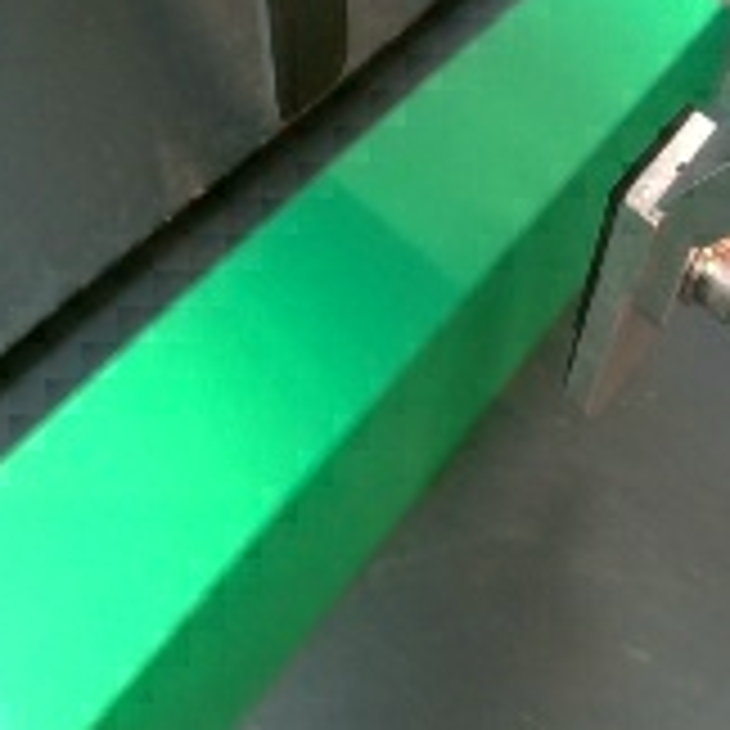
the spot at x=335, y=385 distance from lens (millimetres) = 117
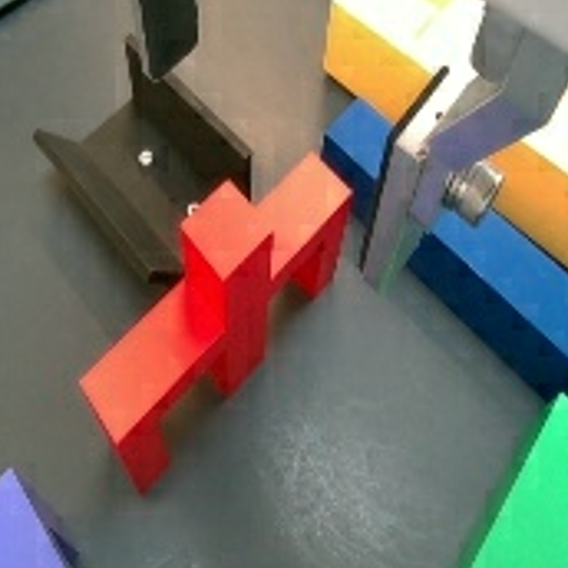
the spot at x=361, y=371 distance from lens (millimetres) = 315
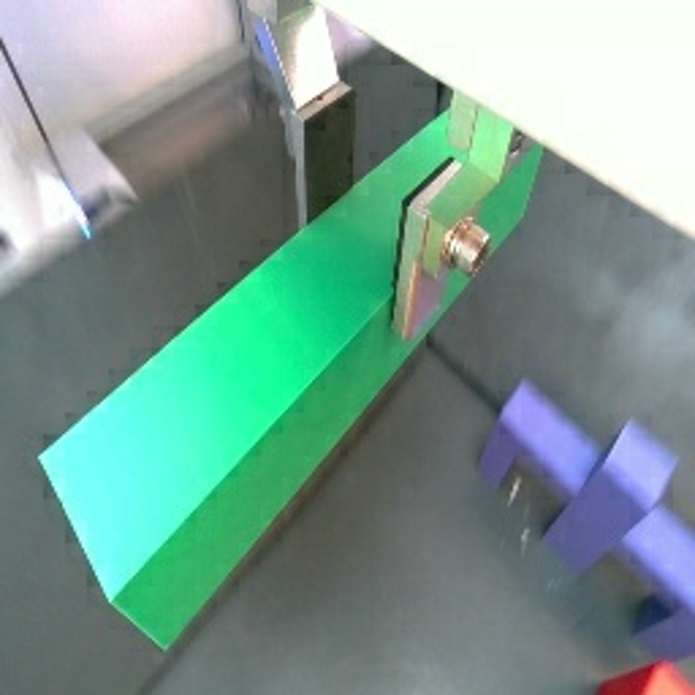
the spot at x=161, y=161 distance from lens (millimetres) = 685
